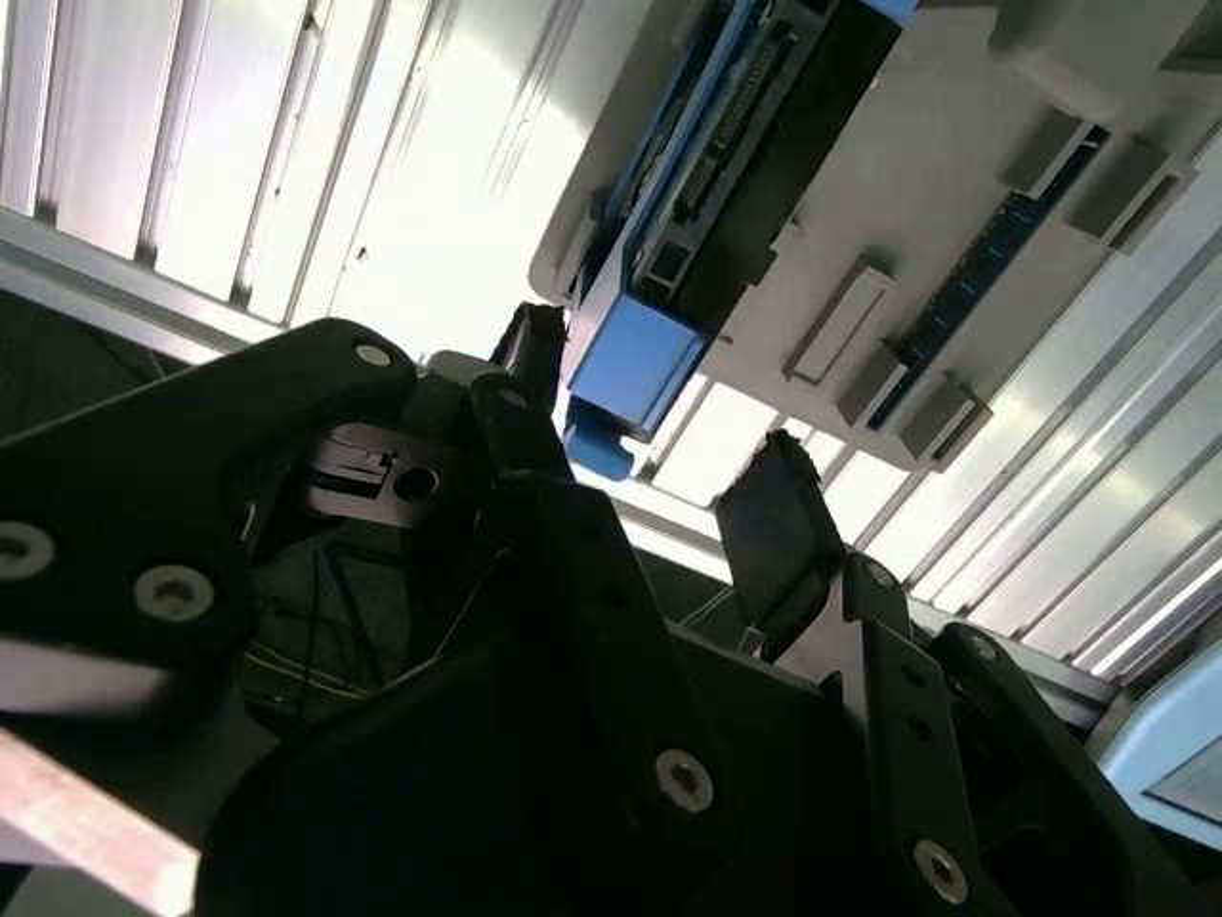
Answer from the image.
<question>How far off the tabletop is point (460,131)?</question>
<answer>0.0 cm</answer>
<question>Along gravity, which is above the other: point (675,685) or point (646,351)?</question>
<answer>point (675,685)</answer>
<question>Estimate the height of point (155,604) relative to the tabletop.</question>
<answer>26.9 cm</answer>
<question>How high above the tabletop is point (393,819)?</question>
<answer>27.7 cm</answer>
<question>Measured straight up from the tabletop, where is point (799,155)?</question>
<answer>15.6 cm</answer>
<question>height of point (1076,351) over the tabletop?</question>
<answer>0.0 cm</answer>
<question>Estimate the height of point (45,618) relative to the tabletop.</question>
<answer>27.3 cm</answer>
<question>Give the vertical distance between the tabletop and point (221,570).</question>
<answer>26.4 cm</answer>
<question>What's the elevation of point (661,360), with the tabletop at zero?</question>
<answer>15.9 cm</answer>
